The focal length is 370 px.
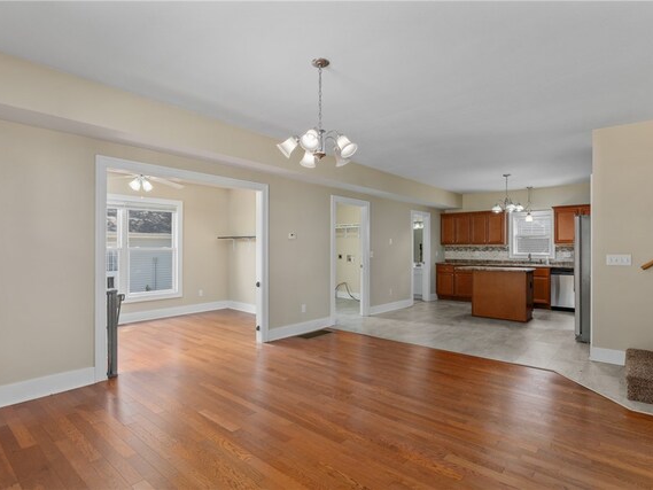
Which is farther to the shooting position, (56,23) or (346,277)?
(346,277)

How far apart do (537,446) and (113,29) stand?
3.85 meters

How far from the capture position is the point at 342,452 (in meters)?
2.36

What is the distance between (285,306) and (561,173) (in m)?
5.55

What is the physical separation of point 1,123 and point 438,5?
347cm

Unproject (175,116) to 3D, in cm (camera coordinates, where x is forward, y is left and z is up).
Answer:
(364, 150, 128)

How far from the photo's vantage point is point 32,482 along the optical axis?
2060 mm

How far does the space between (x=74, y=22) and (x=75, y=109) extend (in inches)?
36.7

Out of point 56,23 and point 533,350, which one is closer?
point 56,23

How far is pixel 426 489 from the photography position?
6.54 ft

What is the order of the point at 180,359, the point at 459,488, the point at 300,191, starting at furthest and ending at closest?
1. the point at 300,191
2. the point at 180,359
3. the point at 459,488

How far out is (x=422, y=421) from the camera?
2.78 meters

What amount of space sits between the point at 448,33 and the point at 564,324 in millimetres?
5633

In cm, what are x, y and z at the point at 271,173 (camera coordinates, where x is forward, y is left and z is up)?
(511, 77, 99)

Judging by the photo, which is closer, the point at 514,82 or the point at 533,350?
the point at 514,82

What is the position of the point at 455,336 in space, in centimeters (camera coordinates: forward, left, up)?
(536, -187, -133)

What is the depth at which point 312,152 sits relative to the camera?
2.89m

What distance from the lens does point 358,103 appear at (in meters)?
3.54

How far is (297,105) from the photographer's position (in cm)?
355

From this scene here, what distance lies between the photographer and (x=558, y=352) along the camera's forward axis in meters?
4.52

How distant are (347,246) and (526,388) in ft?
20.6

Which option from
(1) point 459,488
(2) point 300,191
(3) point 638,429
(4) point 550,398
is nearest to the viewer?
(1) point 459,488

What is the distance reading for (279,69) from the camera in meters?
2.85
